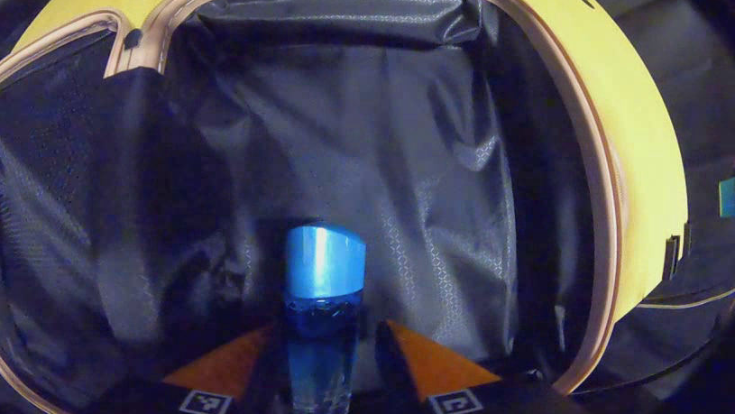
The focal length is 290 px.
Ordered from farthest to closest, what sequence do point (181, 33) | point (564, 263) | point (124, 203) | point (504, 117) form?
point (504, 117), point (564, 263), point (181, 33), point (124, 203)

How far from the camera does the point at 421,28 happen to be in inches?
6.15

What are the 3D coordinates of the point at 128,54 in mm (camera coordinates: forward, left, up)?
(86, 114, 85)

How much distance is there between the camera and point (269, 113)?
0.521ft

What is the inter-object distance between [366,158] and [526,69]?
12.5 cm

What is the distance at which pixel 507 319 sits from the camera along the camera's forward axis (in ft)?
0.579

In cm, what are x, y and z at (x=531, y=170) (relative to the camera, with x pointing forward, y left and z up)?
(16.2, -10.4, 2.5)

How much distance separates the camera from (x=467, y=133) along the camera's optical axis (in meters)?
0.177

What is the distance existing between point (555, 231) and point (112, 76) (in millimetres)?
253

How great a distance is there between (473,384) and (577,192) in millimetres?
125

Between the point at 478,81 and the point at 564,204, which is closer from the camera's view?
the point at 564,204

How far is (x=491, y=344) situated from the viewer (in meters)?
0.176

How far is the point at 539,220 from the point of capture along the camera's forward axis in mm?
160

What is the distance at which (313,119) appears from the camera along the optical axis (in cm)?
16.1

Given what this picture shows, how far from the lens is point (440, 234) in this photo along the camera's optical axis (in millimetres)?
172

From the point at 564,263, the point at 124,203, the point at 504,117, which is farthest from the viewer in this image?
the point at 504,117

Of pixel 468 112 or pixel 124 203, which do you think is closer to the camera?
pixel 124 203

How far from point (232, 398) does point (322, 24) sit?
0.691 feet

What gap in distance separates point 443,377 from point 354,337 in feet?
0.181

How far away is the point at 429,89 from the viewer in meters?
0.175

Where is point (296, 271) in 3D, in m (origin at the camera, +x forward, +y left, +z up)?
(0.120, 0.030, -0.031)

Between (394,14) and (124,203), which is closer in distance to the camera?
(124,203)

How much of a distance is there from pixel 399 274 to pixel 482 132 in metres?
0.116
